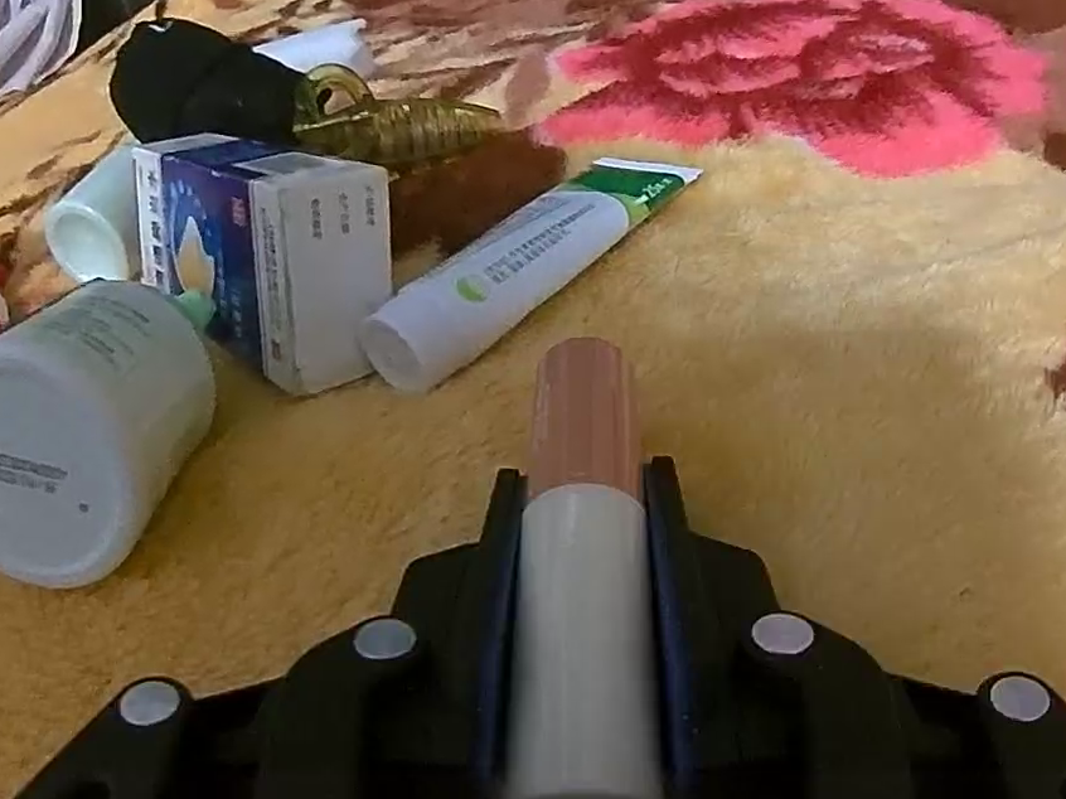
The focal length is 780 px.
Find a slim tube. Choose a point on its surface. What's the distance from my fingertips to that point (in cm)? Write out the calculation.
Where the fingertips would meet: pixel (594, 518), depth ≈ 12.9 cm
Slim tube: pixel (581, 629), depth ≈ 8.3 cm
Forward = object depth - fingertip depth = 8.3 - 12.9 = -4.6 cm
Right of the fingertips ≈ -0.2 cm
Down from the fingertips ≈ 0.1 cm
Total distance = √(forward² + right² + down²) = √((-4.6)² + (-0.2)² + 0.1²) = 4.6 cm
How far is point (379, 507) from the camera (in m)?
0.138
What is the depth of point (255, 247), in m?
0.171
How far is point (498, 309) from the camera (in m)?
0.182
